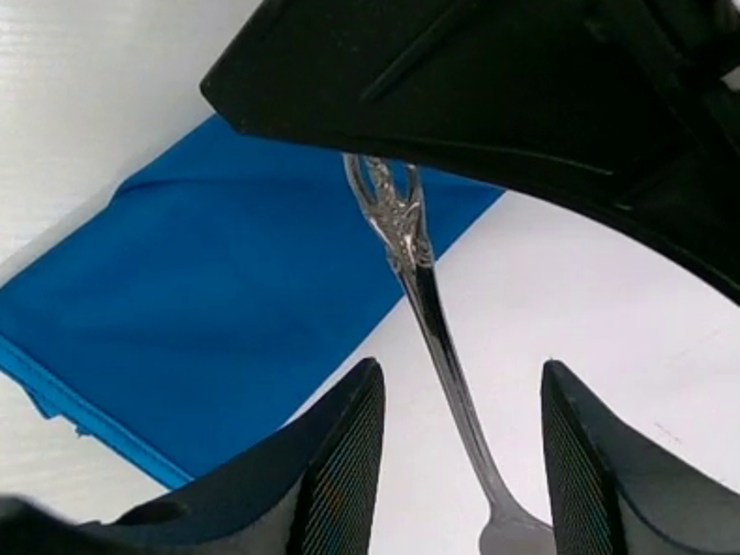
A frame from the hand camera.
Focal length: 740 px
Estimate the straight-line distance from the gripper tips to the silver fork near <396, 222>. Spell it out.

three centimetres

